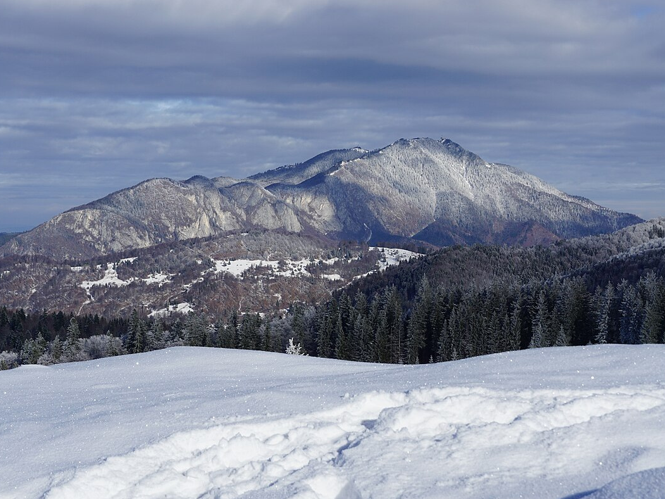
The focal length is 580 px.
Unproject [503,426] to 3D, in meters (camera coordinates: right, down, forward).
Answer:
(3.09, 3.19, 10.48)

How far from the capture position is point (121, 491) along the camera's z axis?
879cm

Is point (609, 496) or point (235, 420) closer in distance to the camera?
point (609, 496)

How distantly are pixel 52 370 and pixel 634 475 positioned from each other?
66.2ft

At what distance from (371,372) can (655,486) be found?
1115 cm

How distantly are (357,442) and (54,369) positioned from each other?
1624 centimetres

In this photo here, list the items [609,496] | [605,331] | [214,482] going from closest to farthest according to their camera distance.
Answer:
[609,496]
[214,482]
[605,331]

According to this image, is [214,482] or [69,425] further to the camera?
[69,425]

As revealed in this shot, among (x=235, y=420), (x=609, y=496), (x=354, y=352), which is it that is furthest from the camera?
(x=354, y=352)

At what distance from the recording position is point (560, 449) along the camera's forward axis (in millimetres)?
9497

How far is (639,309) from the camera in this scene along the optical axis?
6451 centimetres

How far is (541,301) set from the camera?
72118mm

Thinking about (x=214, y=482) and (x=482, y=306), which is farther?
(x=482, y=306)

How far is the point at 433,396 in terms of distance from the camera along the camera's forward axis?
12532 millimetres

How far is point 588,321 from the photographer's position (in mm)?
72040

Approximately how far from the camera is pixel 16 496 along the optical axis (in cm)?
859

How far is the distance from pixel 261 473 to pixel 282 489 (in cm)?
74

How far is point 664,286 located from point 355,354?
38.2m

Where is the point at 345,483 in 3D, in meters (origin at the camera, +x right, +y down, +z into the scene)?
(0.20, 3.54, 8.76)

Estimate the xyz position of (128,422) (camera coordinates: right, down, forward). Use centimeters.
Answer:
(-417, 355, 1178)

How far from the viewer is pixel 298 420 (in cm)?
1143

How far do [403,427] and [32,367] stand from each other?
57.7 feet

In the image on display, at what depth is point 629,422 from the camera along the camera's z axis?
1064cm
